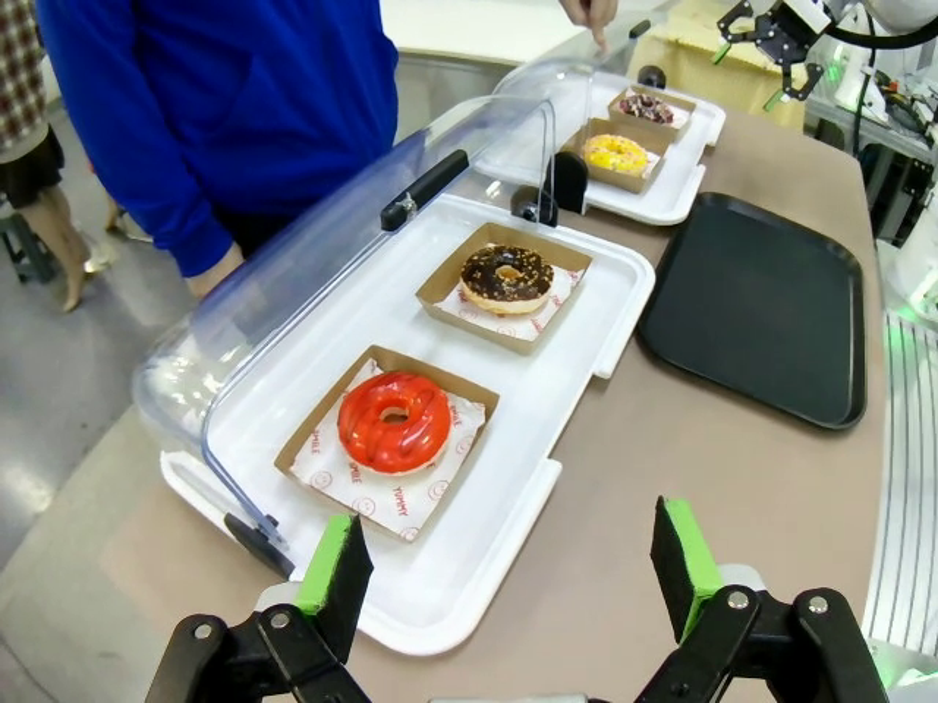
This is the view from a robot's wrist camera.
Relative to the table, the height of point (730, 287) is 0.0 in.
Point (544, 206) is 2.1 in above the table.
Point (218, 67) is 9.1 in above the table.
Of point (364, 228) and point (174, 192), point (364, 228) is higher.
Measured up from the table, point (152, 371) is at 6.6 in.
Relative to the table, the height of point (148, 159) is 6.5 in.
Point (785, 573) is 0.0 in above the table.
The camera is 15.2 in above the table.
